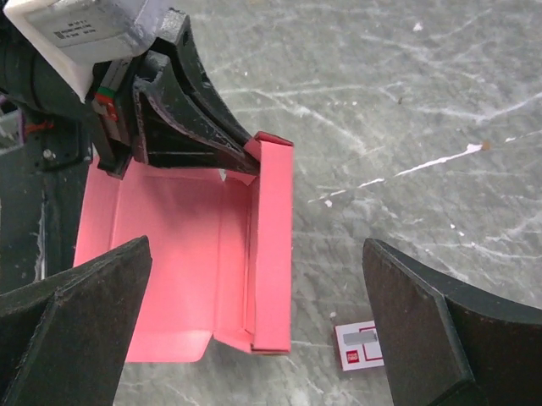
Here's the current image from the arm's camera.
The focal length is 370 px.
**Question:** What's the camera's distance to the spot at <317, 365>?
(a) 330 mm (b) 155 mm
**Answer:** a

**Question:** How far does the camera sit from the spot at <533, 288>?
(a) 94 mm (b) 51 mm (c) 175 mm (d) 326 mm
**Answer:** d

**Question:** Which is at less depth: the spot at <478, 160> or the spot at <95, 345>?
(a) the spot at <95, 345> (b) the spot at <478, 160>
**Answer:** a

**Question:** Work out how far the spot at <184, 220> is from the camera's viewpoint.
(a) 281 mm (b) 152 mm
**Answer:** a

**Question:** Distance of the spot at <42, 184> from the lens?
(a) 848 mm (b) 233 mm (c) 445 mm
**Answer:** c

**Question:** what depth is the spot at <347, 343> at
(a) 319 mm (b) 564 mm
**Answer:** a

